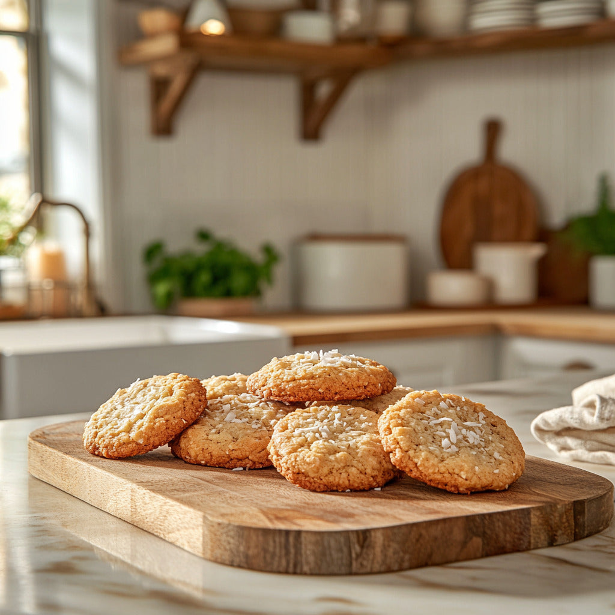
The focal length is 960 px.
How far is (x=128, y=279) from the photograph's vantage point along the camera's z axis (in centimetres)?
298

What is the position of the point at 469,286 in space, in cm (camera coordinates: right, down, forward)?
(51, -7, 302)

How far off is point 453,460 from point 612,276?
236 centimetres

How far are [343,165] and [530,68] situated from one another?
2.36ft

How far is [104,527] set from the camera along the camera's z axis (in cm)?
70

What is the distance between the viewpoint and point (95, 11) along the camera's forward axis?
2.84m

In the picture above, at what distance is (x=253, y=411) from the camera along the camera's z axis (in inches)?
31.9

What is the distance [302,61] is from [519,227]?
34.7 inches

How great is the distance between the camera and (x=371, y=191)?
3473 mm

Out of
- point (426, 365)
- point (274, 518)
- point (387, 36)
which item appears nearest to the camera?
point (274, 518)

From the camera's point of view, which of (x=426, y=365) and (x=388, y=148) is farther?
(x=388, y=148)

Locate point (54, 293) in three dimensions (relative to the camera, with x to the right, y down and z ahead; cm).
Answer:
(-73, -4, 276)

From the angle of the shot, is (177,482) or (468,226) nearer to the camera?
(177,482)

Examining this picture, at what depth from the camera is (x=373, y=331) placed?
2.44 meters

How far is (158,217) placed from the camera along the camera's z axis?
3.02m

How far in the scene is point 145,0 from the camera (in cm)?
293

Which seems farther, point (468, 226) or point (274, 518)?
point (468, 226)

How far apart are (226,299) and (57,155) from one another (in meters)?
0.70

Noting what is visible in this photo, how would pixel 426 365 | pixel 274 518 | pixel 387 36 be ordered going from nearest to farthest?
1. pixel 274 518
2. pixel 426 365
3. pixel 387 36

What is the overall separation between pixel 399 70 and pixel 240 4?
64 centimetres

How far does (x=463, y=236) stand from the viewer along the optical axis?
3.23 m

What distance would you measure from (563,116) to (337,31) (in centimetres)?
76

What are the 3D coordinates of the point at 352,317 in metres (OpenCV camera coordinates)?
(0.13, 0.03, 2.82)
